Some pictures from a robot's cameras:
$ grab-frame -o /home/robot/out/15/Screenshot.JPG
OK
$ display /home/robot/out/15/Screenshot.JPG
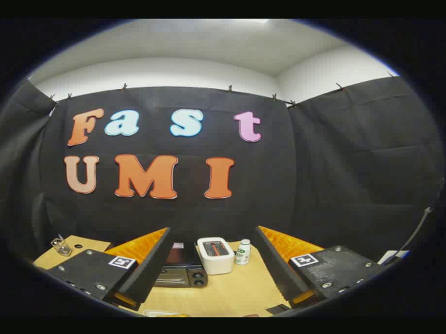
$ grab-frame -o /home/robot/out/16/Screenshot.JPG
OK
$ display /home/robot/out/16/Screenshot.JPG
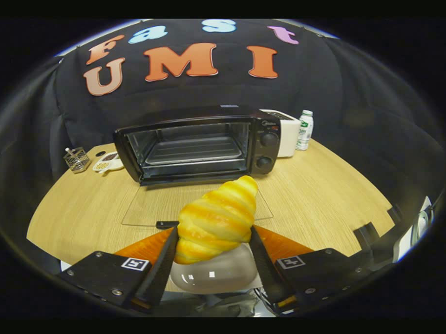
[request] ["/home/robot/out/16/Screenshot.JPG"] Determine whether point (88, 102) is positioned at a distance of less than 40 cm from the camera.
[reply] No
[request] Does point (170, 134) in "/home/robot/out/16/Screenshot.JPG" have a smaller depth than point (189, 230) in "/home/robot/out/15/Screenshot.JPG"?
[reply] Yes
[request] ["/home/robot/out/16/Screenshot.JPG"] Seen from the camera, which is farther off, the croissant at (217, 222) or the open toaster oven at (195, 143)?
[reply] open toaster oven
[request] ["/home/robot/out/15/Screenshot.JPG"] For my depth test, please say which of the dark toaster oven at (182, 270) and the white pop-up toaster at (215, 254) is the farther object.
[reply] white pop-up toaster
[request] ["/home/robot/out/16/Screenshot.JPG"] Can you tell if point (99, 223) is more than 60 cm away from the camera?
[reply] No
